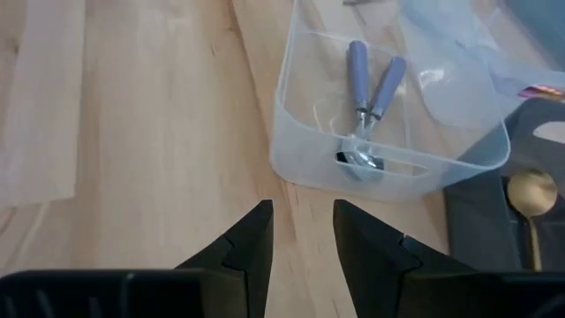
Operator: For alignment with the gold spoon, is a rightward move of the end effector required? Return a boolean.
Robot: true
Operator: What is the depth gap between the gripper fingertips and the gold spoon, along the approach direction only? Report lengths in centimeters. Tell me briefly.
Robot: About 11.5 cm along the axis.
